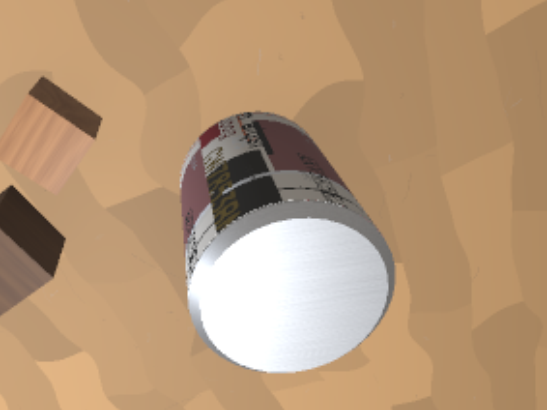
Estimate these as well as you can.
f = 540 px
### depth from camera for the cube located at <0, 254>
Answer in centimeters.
roughly 23.4 cm

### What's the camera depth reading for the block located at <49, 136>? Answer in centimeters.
roughly 22.4 cm

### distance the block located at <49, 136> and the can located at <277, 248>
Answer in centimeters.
roughly 11.6 cm

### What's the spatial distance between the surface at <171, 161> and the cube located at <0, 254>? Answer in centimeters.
roughly 9.5 cm

